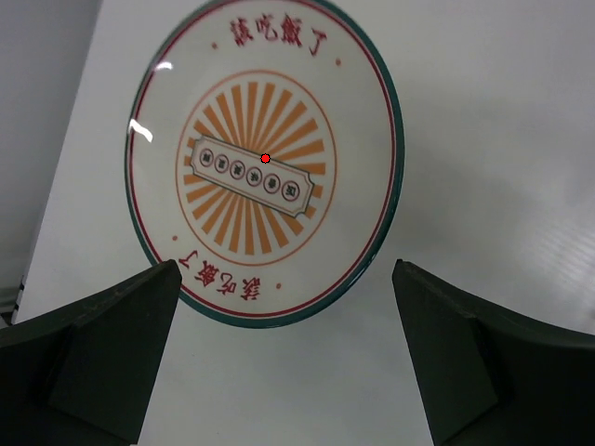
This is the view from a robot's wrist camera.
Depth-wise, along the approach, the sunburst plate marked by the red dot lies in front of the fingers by 0.10 meters.
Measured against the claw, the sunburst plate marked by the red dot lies left.
